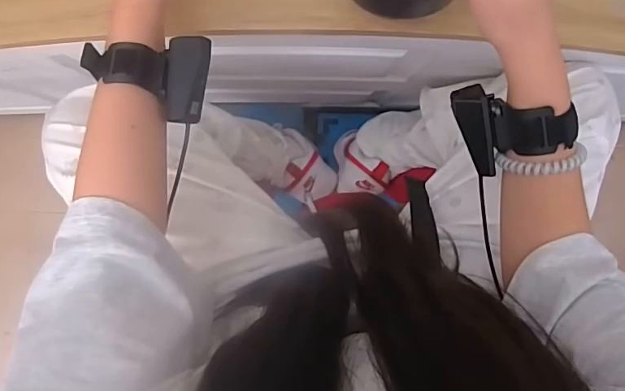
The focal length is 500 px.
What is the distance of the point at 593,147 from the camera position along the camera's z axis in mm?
523

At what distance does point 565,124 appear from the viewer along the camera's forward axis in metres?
0.333

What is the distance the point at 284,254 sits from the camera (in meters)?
0.472

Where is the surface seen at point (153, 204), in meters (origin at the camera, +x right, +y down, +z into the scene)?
(-0.125, 0.008, 0.380)

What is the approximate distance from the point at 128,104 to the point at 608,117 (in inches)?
21.28

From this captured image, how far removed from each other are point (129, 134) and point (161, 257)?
9.9 centimetres

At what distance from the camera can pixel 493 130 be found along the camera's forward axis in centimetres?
36.5

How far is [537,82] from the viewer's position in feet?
1.039

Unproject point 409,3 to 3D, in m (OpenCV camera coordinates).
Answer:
(0.092, -0.178, 0.439)

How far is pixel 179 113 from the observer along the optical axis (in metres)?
0.384

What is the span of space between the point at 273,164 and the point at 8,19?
43.7cm

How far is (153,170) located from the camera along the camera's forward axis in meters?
0.390

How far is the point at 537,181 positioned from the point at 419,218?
0.147 m

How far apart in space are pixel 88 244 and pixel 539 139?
33.2 centimetres

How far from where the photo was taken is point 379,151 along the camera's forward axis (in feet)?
2.645

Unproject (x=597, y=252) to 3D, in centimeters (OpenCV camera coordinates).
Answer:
(22.4, 4.7, 34.7)

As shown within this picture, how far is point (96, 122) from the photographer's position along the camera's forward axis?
14.44 inches

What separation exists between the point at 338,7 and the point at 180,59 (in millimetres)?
177
